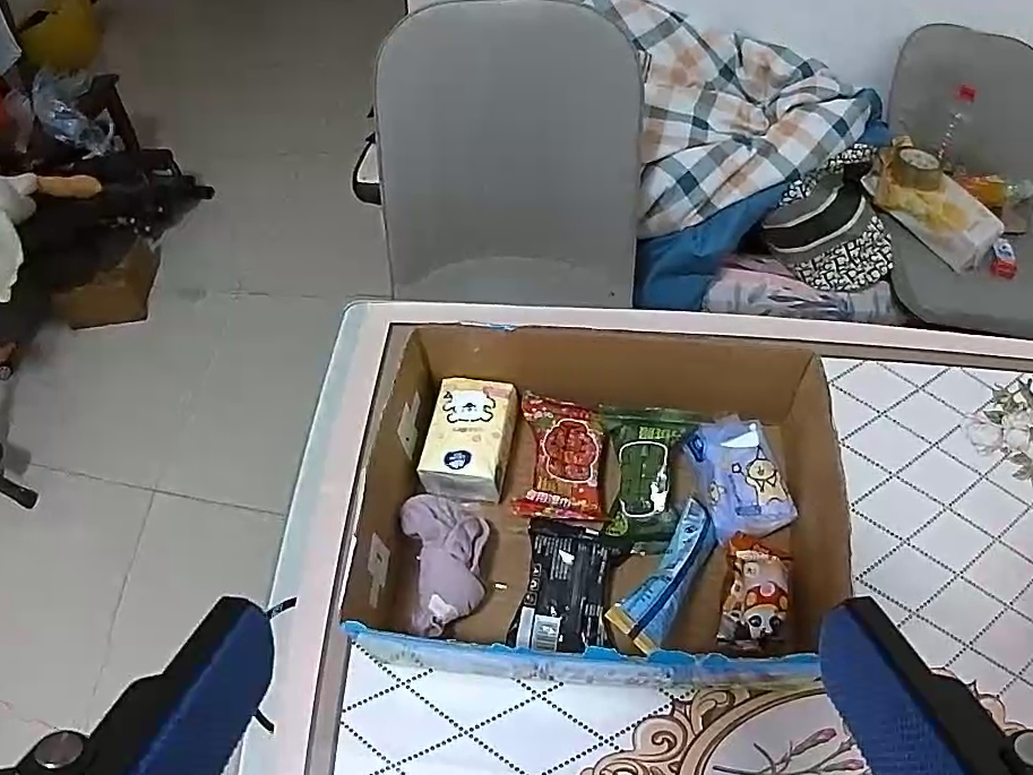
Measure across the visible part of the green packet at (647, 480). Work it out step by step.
Real size ~ 10.9 cm
Opposite edges: (646, 546), (649, 409)
Size in pixels = sqrt((649 - 646)**2 + (546 - 409)**2) = 137 px
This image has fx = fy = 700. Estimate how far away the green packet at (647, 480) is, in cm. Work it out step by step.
Depth = focal length * real size / size in pixels = 700 * 10.9 / 137 = 55.7 cm
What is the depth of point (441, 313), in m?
0.679
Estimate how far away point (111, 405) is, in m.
1.478
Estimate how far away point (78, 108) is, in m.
1.541
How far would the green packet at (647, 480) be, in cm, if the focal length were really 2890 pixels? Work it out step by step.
Depth = focal length * real size / size in pixels = 2890 * 10.9 / 137 = 229.9 cm
